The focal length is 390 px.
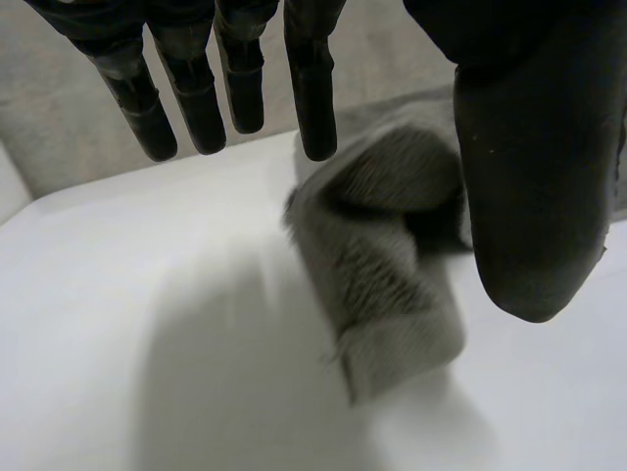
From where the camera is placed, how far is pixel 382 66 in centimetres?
64.4

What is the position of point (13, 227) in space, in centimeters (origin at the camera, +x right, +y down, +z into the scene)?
(-37.0, -1.4, 46.8)

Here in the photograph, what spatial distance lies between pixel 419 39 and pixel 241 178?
40.8 cm

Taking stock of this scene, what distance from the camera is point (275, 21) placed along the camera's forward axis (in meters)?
0.577

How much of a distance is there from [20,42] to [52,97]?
0.072 m

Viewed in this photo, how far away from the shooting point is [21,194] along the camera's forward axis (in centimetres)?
55.9

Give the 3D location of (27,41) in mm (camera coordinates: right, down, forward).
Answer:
(-387, -266, 516)

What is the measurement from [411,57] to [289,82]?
21.6cm

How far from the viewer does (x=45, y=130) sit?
0.563 metres

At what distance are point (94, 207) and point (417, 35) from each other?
1.848 ft

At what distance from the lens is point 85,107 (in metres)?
0.564

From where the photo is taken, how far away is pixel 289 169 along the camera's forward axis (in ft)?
1.564

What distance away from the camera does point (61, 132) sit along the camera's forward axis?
569 millimetres

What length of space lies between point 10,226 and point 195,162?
9.71 inches

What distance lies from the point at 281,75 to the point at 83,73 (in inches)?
11.29

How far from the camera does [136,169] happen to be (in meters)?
0.614

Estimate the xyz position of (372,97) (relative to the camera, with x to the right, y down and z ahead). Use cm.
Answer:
(10.1, -24.4, 66.3)

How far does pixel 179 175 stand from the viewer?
1.759 ft
